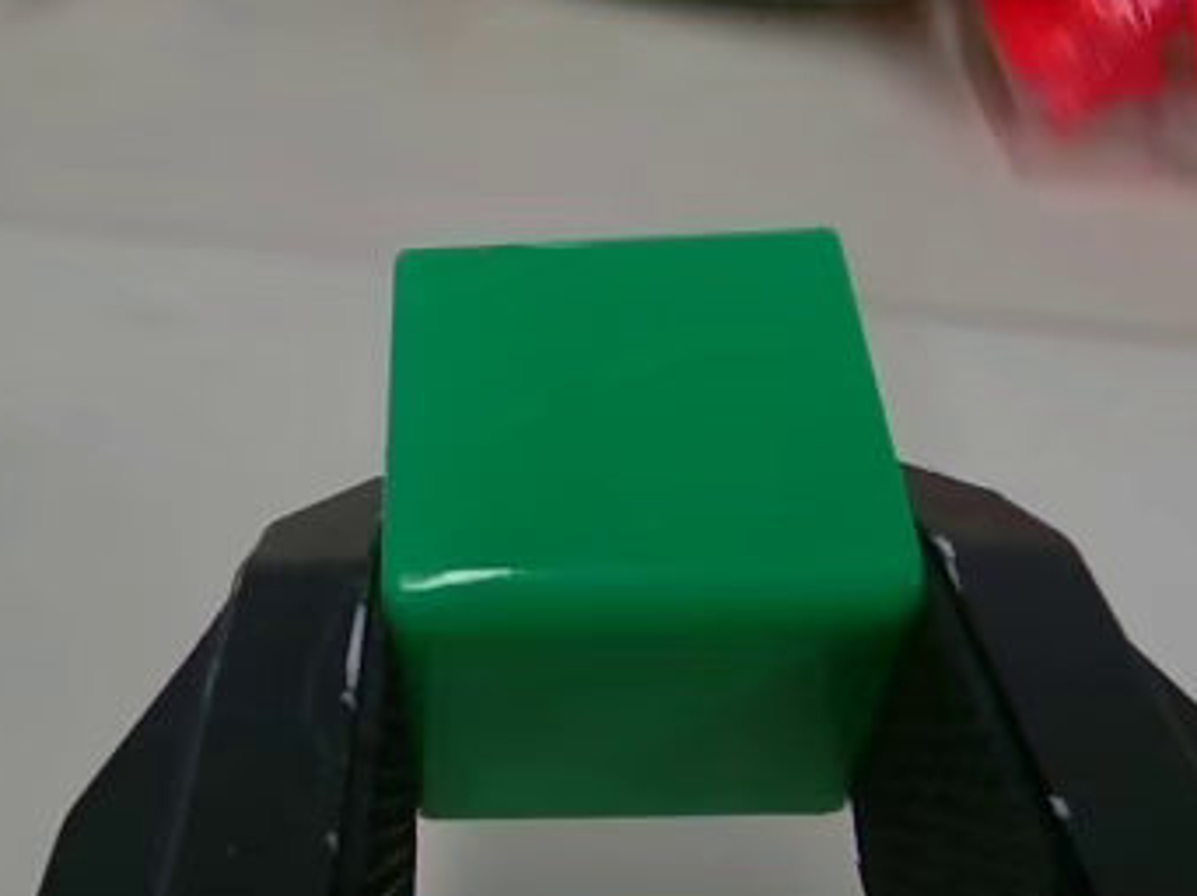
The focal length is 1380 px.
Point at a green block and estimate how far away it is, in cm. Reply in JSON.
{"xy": [649, 516], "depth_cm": 7.5}
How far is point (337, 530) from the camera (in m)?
0.080
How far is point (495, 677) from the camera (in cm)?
7.7
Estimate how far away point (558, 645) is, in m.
0.074
